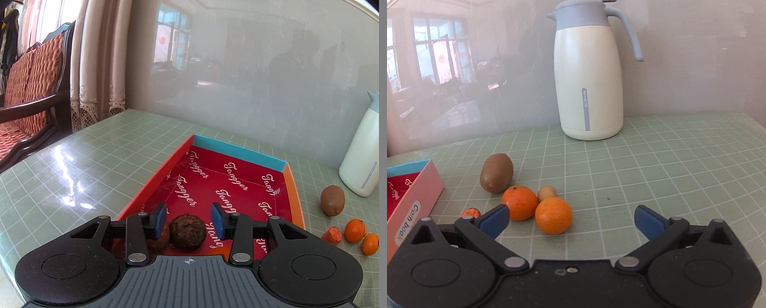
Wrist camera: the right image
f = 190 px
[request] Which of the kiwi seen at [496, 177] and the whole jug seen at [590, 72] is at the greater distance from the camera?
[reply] The whole jug
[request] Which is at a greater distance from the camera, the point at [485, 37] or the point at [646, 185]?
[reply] The point at [485, 37]
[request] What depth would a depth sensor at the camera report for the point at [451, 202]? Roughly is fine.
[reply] Roughly 24 centimetres
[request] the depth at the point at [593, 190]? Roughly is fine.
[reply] Roughly 24 centimetres
